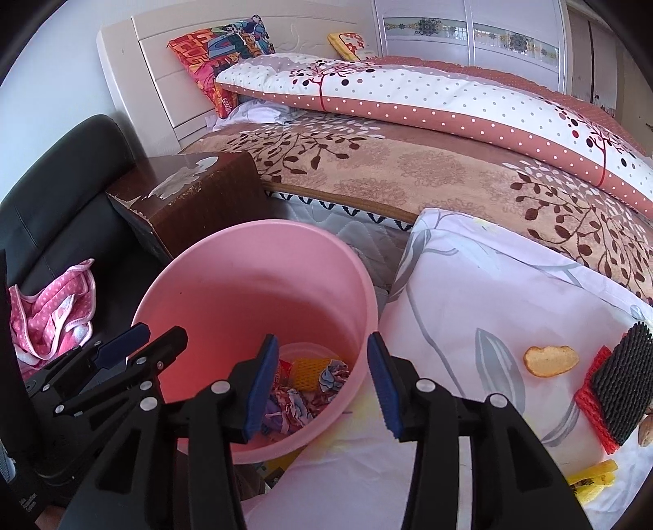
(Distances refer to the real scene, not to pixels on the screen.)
est. distance the point at (233, 354) to the point at (440, 284): 275 millimeters.
the point at (233, 354) z distance from camera: 321 millimeters.
the point at (267, 361) depth estimate: 98 millimeters.
further back: the point at (395, 105) or the point at (440, 284): The point at (395, 105).
estimated depth of the point at (333, 91): 426 millimeters.
Euclidean the point at (395, 105)–the point at (166, 173): 447 millimeters.
